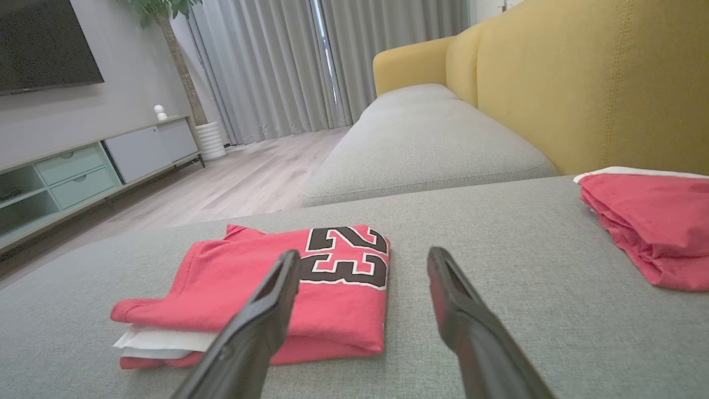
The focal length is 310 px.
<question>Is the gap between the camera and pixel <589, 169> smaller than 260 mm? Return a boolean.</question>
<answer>False</answer>
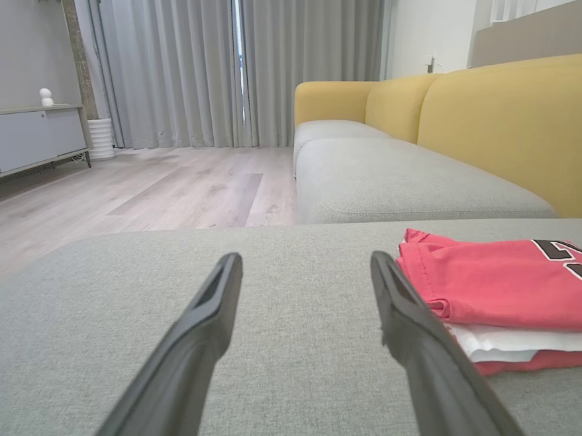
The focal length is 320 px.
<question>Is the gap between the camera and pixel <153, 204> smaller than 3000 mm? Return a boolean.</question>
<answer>True</answer>
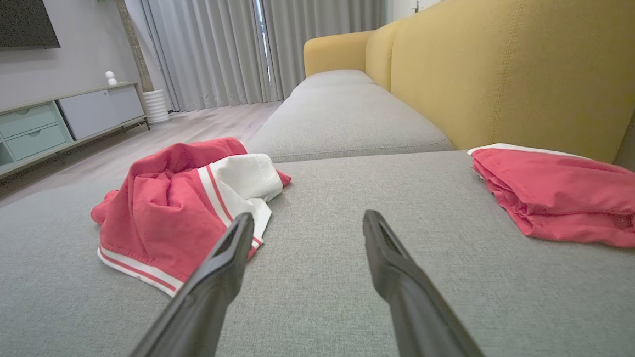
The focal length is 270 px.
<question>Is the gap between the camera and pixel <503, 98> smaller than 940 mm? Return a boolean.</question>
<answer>True</answer>
